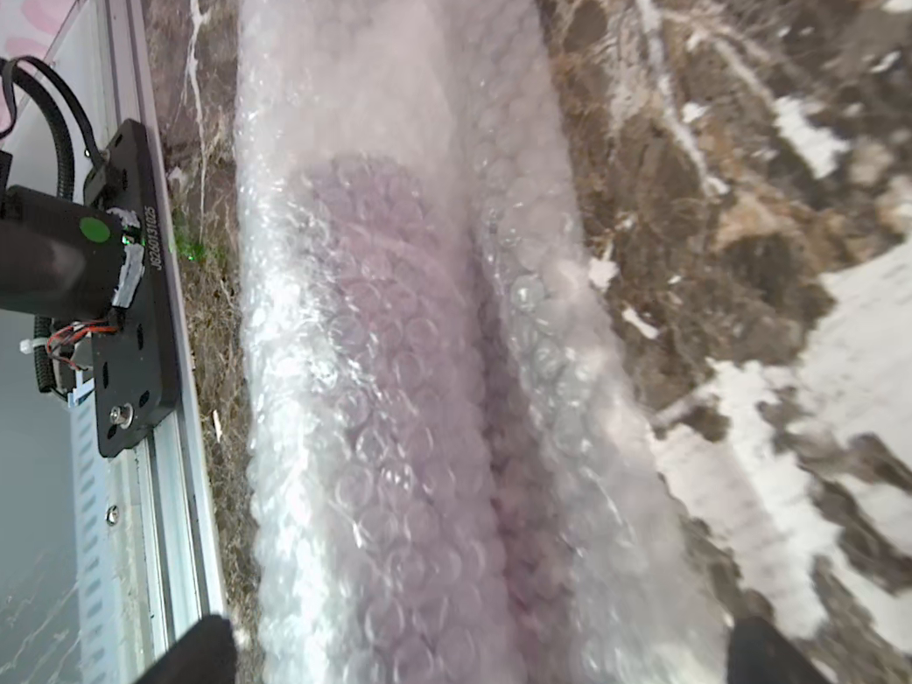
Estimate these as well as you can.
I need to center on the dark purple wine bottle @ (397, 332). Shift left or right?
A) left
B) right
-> A)
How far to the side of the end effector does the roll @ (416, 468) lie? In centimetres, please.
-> 1.6 cm to the left
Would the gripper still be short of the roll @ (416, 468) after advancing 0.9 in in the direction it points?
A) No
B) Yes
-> B)
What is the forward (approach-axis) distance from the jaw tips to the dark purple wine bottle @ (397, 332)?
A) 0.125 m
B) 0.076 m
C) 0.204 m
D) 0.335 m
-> B)
